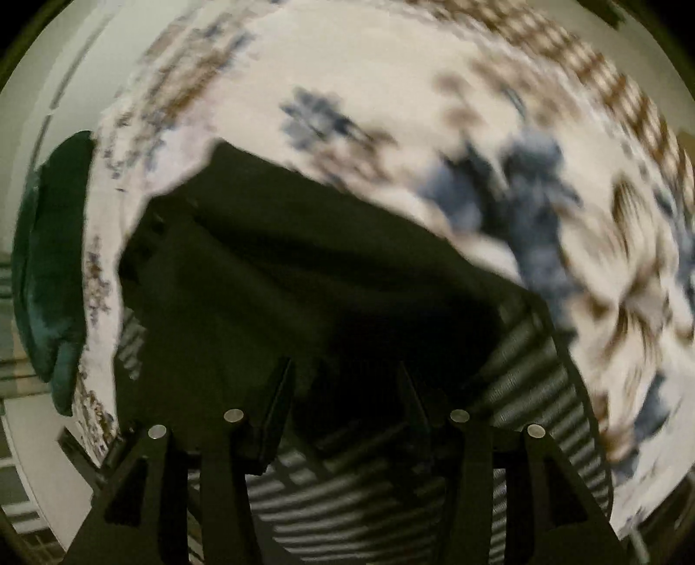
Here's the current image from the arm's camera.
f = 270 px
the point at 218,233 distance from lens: 0.210 meters
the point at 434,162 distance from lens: 0.151 meters
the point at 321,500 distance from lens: 0.180 meters
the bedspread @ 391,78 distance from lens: 0.156 meters
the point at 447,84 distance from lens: 0.141 meters
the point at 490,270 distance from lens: 0.139 meters
